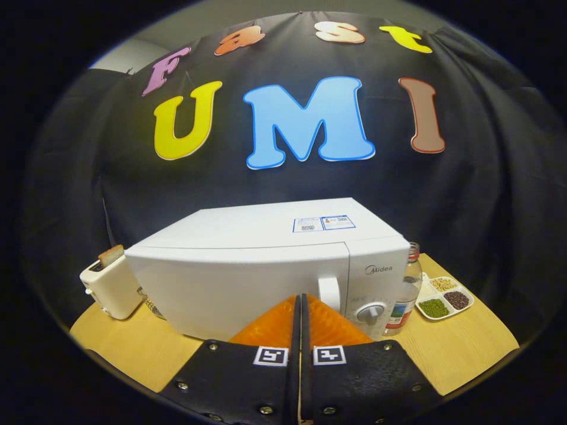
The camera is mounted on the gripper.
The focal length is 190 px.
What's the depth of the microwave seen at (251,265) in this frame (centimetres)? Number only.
17.9
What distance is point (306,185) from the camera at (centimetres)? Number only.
52.1
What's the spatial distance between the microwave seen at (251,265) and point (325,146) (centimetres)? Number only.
42.4
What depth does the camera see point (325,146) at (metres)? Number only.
0.480
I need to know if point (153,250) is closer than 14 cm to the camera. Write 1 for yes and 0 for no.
0
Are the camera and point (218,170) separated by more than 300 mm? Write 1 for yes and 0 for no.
1
